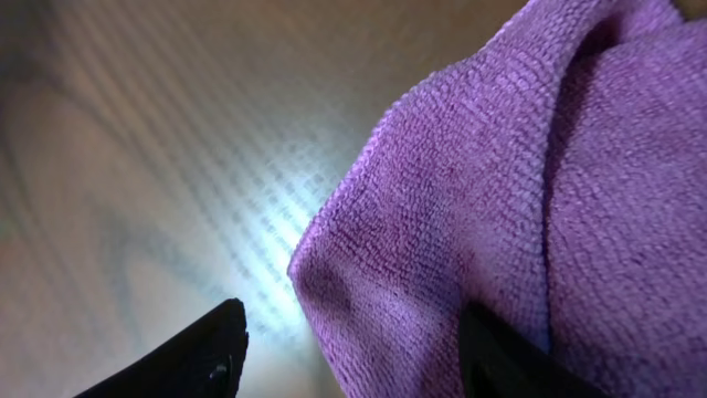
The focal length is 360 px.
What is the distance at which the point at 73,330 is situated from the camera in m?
0.174

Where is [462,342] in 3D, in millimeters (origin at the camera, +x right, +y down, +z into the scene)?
(29, 37, 91)

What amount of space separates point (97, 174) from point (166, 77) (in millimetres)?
58

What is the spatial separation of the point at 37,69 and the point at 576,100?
0.742ft

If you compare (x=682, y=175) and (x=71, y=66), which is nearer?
(x=682, y=175)

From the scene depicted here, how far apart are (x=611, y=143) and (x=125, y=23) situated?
0.183m

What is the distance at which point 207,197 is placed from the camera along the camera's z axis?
0.142 meters

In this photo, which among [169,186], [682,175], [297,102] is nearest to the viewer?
[682,175]

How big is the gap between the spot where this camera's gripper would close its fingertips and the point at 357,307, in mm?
21

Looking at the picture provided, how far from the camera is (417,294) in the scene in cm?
11.0

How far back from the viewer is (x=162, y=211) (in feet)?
0.491

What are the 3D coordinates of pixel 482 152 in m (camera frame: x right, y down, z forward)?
(0.036, -0.012, 0.098)

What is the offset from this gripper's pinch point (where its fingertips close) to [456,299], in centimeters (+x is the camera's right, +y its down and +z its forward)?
(3.2, -0.5, 1.1)

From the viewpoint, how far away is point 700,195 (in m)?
0.087

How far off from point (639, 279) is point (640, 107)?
0.044 m

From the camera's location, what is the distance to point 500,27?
103 millimetres

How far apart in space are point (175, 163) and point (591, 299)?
0.150 m

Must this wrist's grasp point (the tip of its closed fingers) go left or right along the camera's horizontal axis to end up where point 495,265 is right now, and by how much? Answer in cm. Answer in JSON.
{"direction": "right", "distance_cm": 4.0}

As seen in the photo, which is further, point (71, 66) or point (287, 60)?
point (71, 66)

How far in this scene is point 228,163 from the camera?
0.137 m

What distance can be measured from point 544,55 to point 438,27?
0.033m

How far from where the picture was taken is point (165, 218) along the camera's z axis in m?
0.150

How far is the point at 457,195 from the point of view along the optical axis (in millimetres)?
103

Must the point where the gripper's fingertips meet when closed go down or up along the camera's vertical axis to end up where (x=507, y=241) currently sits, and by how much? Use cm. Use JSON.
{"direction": "up", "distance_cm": 2.3}

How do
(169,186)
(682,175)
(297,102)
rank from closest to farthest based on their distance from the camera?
(682,175) < (297,102) < (169,186)

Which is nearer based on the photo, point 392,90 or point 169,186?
point 392,90

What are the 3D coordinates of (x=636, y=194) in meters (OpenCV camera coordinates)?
(0.074, -0.001, 0.091)
